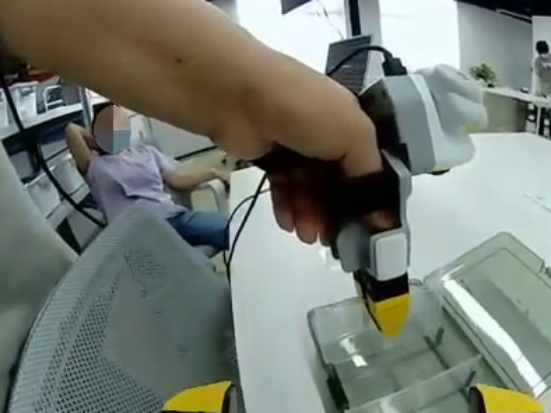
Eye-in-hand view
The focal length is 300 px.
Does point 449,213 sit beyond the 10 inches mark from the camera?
Yes
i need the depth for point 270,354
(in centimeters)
27.2 centimeters
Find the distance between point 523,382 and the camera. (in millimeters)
131 millimeters
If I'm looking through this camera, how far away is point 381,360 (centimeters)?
23.2 centimeters
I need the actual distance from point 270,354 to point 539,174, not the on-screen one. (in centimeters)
76.2 centimeters
